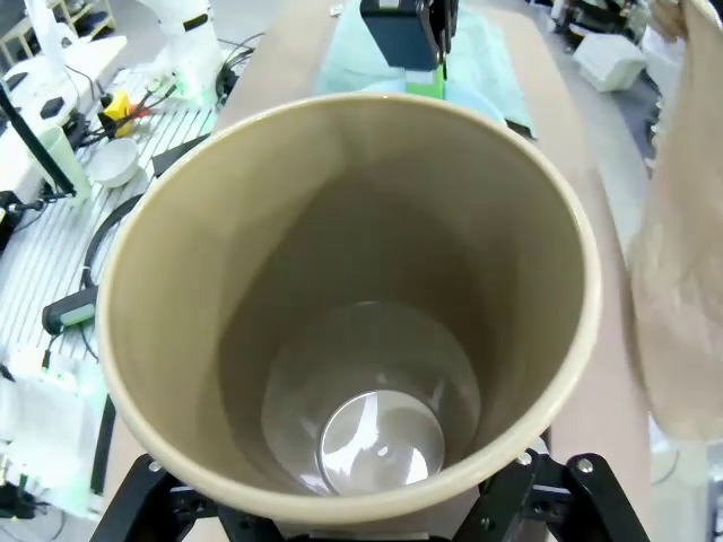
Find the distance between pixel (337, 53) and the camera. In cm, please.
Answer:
I'd estimate 63.2 cm.
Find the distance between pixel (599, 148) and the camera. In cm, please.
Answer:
I'd estimate 183.2 cm.
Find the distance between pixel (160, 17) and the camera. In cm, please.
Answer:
I'd estimate 64.5 cm.
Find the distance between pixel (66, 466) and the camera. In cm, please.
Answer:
I'd estimate 43.5 cm.
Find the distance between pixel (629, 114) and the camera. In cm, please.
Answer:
I'd estimate 201.4 cm.
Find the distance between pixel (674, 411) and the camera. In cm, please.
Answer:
I'd estimate 34.8 cm.
